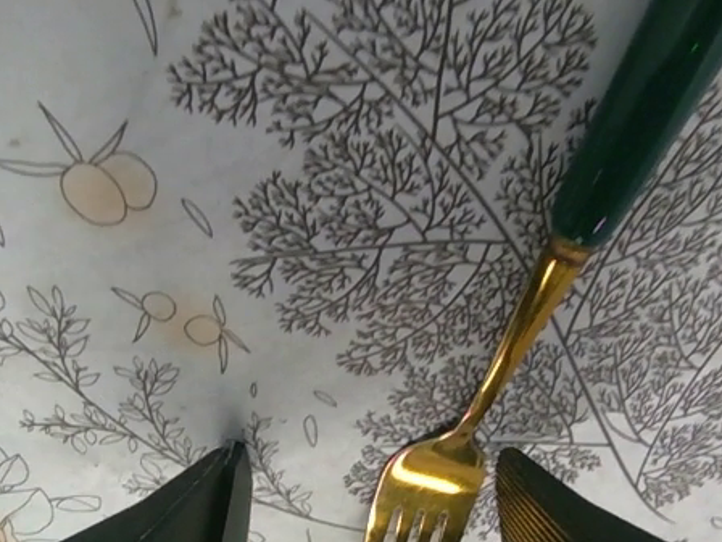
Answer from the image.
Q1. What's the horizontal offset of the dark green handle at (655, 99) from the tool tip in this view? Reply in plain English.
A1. Taken left-right from the claw, the dark green handle at (655, 99) is located 4.3cm to the right.

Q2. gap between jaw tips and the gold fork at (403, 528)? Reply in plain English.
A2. From the fingertips, the distance to the gold fork at (403, 528) comes to 2.7cm.

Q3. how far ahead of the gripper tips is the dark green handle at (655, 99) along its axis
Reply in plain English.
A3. The fingertips would draw even with the dark green handle at (655, 99) after a forward move of 1.3cm.

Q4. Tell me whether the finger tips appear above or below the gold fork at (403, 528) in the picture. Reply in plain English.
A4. In the picture, the finger tips are above the gold fork at (403, 528).

